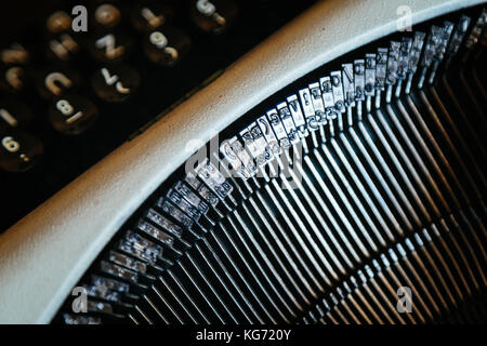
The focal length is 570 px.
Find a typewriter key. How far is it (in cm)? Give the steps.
Location: (71, 114)
Opposite edges: (49, 116), (97, 112)
Span in pixels = √((97 − 49)² + (116 − 112)²) = 48 px
Physical span ≈ 1.4 cm
Depth = focal length × physical span / span in pixels = 570 × 1.4 / 48 = 16.6 cm
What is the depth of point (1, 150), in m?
0.153
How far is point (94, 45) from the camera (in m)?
0.153
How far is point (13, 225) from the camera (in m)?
0.164
